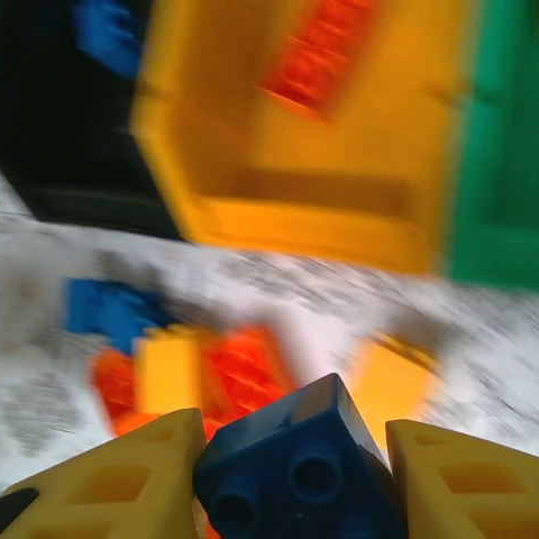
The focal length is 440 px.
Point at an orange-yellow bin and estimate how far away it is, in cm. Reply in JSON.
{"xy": [252, 174], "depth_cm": 24.4}
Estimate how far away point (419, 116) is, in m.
0.21
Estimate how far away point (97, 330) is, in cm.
24.9
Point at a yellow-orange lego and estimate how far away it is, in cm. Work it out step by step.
Position in the image: (394, 378)
Endpoints: (351, 377), (422, 407)
Apparent size = sqrt((422 - 351)^2 + (407 - 377)^2) = 77 px
Real size: about 3.1 cm
Depth = focal length * real size / apparent size = 440 * 3.1 / 77 = 17.7 cm
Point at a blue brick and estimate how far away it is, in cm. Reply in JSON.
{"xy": [297, 471], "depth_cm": 7.2}
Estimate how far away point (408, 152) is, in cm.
21.6
